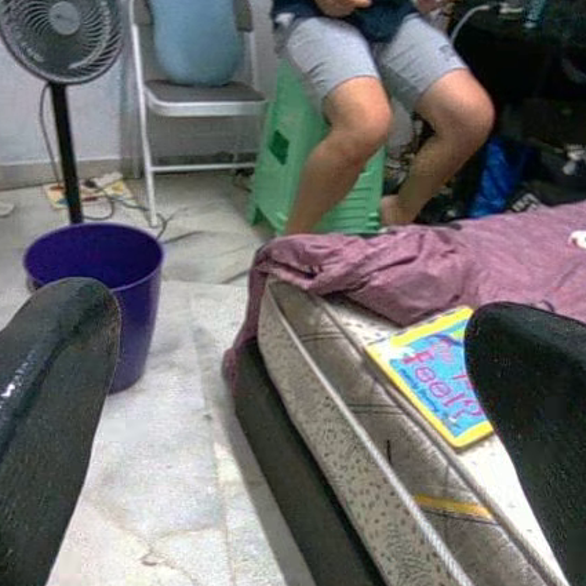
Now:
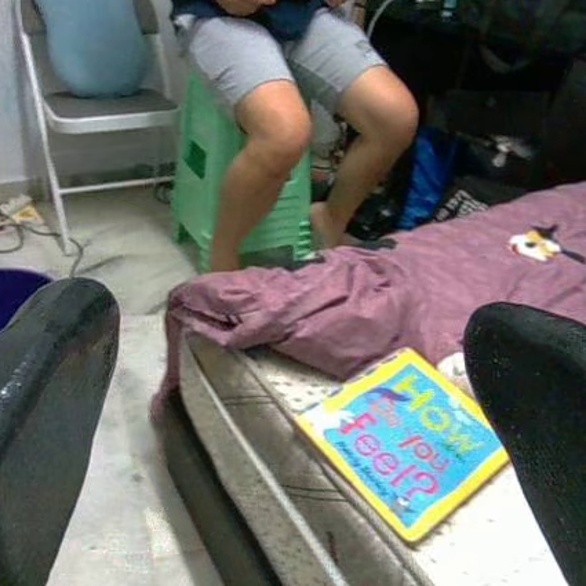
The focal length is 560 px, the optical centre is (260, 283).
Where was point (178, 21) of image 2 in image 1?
[279, 18]
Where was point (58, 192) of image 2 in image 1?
[150, 169]
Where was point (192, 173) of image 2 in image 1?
[274, 159]
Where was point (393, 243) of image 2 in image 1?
[459, 226]
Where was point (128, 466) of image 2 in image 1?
[201, 407]
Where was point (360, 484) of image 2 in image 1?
[417, 401]
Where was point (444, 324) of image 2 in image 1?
[500, 293]
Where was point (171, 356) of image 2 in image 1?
[252, 308]
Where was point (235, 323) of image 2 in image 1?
[316, 272]
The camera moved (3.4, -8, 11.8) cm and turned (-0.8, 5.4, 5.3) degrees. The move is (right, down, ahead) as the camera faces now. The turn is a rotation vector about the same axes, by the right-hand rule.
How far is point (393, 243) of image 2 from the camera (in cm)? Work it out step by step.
In image 1: (459, 226)
Lens distortion: small
Without the rotation = (459, 226) rotated by (0.8, -5.4, -5.3) degrees = (395, 205)
Disparity in y = 205 − 243 = -38 px
Pixels from centre = 205 − 283 = -78 px
Depth = (focal length × move down − pixels from centre × move ahead) / disparity = (560 × (-8) − (-78) × 11.8) / (-38) = (-4480 − (-920.4)) / (-38) = -3559.6 / (-38) = 93.7 cm
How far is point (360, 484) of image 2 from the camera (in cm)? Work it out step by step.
In image 1: (417, 401)
Lens distortion: small
Without the rotation = (417, 401) rotated by (0.8, -5.4, -5.3) degrees = (371, 378)
Disparity in y = 378 − 484 = -106 px
Pixels from centre = 378 − 283 = 95 px
Depth = (focal length × move down − pixels from centre × move ahead) / disparity = (560 × (-8) − 95 × 11.8) / (-106) = (-4480 − 1121) / (-106) = -5601 / (-106) = 52.8 cm
